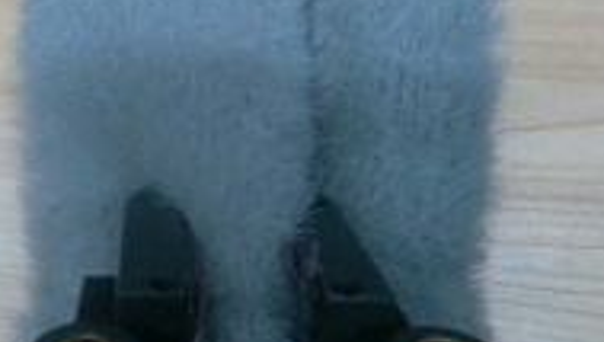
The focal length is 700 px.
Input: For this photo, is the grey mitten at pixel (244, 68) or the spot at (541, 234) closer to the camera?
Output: grey mitten at pixel (244, 68)
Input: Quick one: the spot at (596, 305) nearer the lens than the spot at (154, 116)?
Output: Nope
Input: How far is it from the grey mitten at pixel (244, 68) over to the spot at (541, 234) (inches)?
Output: 4.1
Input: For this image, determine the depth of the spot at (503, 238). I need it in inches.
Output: 6.9
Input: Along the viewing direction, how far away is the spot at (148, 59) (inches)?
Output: 3.9
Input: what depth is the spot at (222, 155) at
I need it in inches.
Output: 3.8
